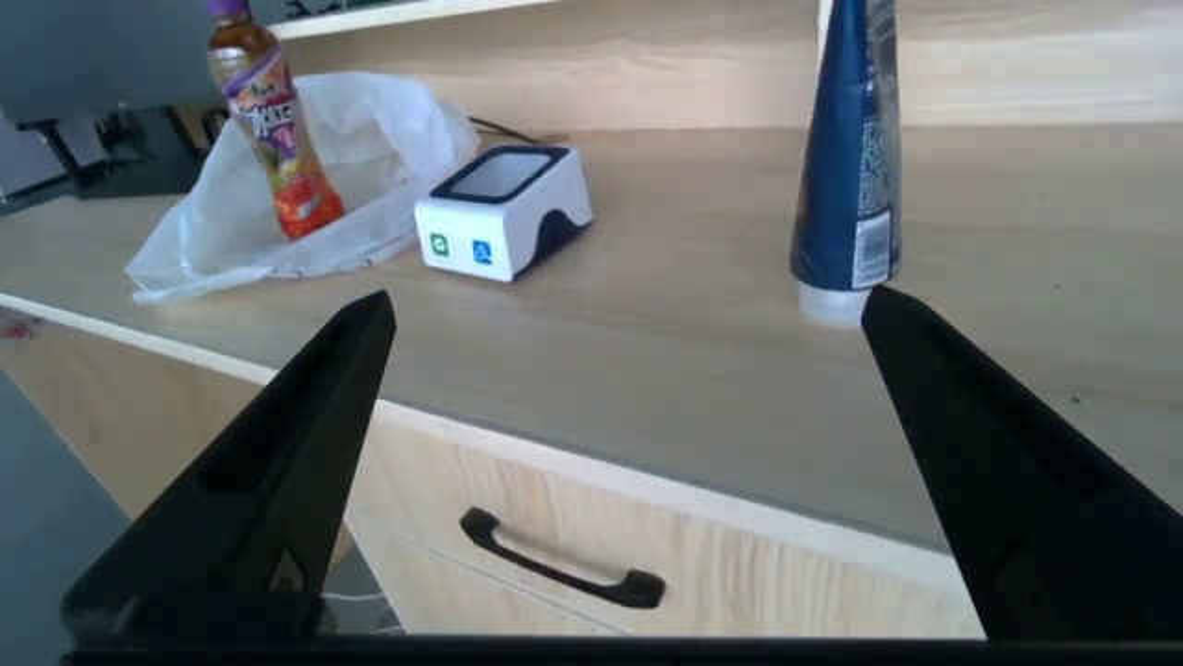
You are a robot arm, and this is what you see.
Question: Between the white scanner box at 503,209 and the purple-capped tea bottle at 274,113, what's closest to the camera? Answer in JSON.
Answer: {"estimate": "white scanner box"}

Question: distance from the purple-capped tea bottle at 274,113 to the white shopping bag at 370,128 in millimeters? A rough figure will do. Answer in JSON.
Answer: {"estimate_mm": 149}

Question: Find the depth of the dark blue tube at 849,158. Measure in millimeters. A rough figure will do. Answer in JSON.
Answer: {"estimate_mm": 276}

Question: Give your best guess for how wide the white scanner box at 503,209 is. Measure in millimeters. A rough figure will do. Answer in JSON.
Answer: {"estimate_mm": 144}

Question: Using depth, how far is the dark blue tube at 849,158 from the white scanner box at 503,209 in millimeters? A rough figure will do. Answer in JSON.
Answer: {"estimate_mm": 231}

